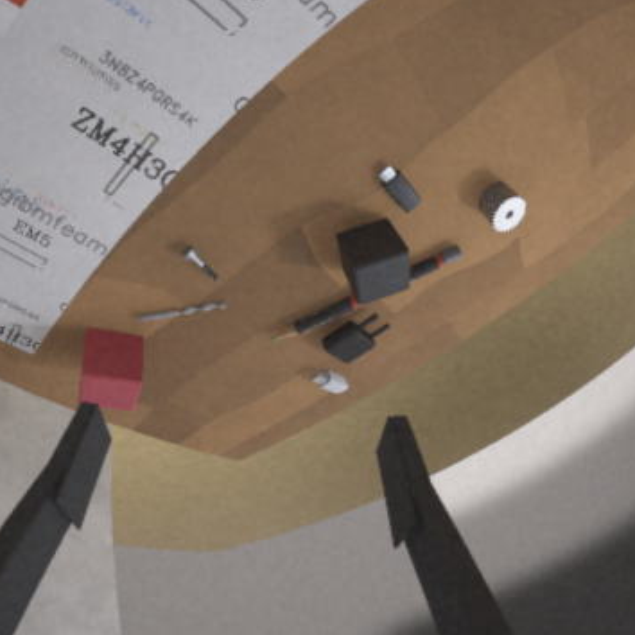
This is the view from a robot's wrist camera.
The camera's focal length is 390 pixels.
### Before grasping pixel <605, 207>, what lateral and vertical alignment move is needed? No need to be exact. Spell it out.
right thirty centimetres, up four centimetres

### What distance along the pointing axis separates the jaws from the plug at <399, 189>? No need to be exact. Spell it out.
twelve centimetres

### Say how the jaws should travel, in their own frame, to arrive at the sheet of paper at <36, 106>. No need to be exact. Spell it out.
left nine centimetres, up ten centimetres, forward seven centimetres

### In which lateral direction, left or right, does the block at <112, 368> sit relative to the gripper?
left

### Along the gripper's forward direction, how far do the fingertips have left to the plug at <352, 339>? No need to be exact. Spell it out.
fourteen centimetres

